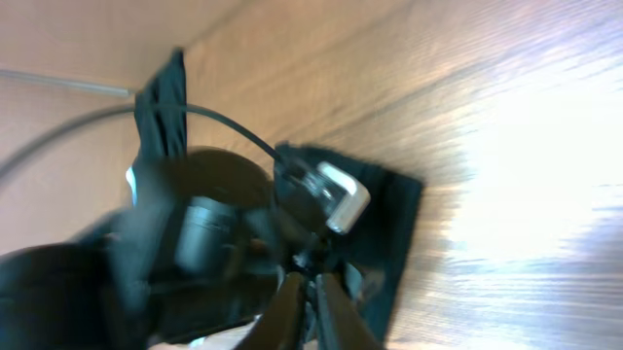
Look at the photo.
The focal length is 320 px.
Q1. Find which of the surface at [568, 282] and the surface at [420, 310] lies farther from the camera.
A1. the surface at [420, 310]

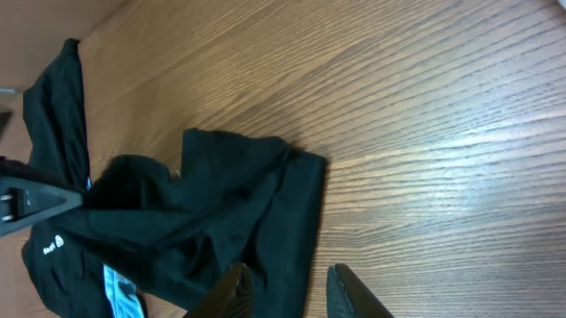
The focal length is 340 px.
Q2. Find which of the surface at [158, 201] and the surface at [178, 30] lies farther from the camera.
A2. the surface at [178, 30]

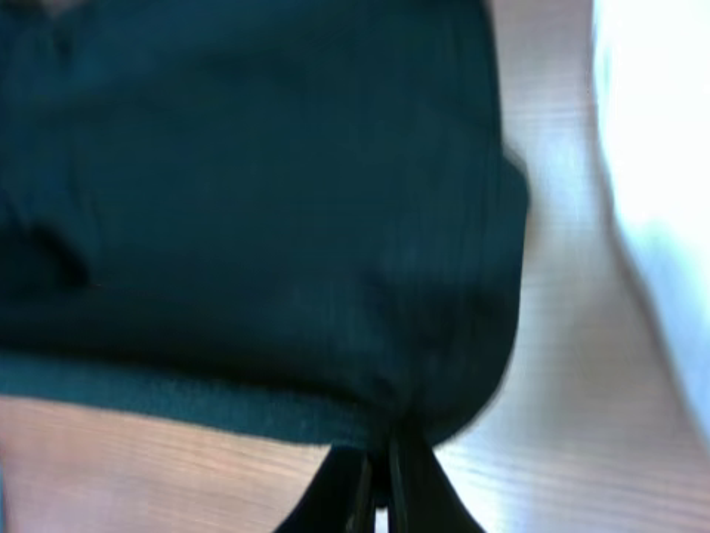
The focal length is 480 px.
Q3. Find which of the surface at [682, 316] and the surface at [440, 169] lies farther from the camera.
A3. the surface at [440, 169]

